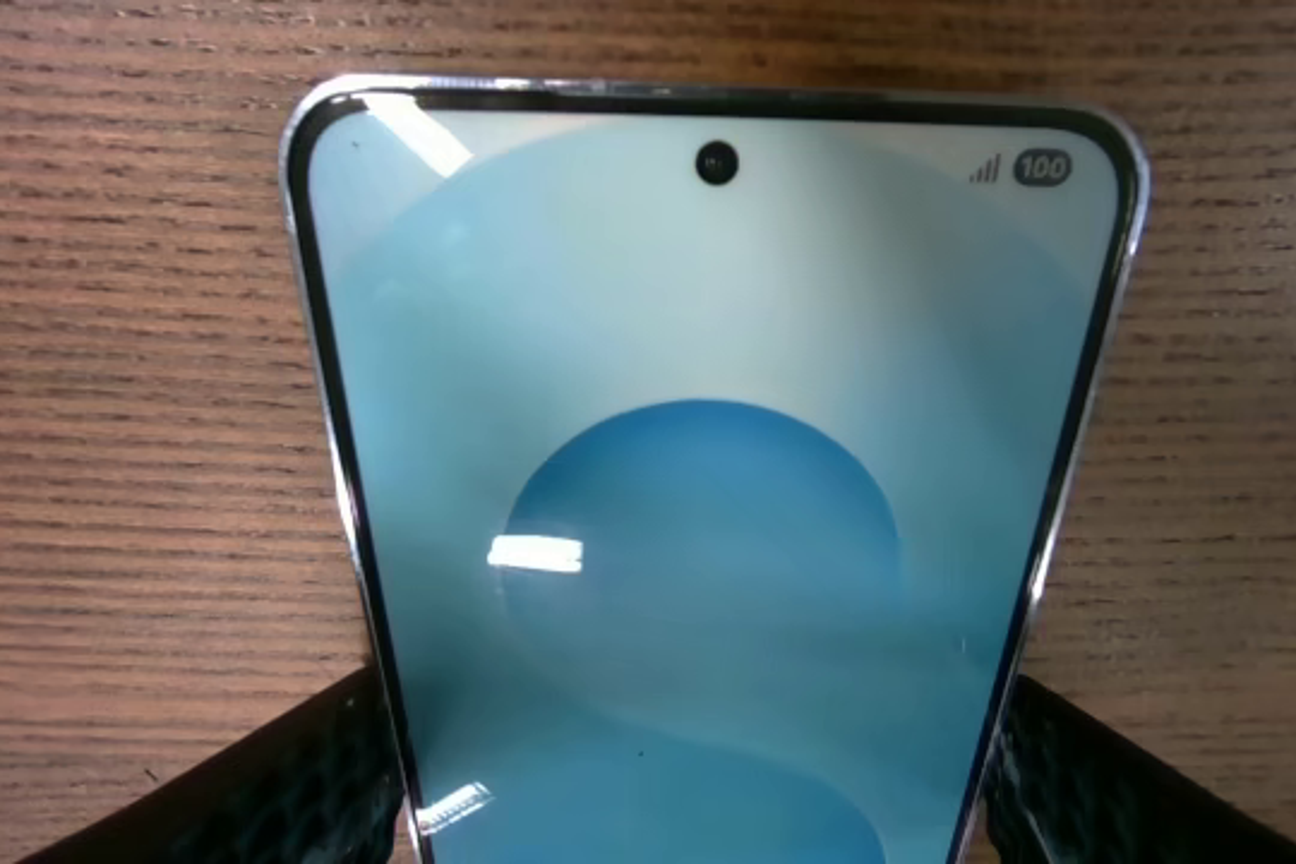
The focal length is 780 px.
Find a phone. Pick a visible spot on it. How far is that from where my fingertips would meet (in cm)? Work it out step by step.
Where the fingertips would meet: at (694, 709), depth ≈ 9.5 cm
Phone: at (709, 315), depth ≈ 6.7 cm
Ahead = object depth - fingertip depth = 6.7 - 9.5 = -2.8 cm
Right of the fingertips ≈ 0.2 cm
Down from the fingertips ≈ -4.4 cm
Straight-line distance = √(ahead² + right² + down²) = √((-2.8)² + 0.2² + (-4.4)²) = 5.2 cm
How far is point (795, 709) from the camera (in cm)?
8.5
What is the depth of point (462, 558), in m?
0.076
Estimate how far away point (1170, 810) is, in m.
0.063
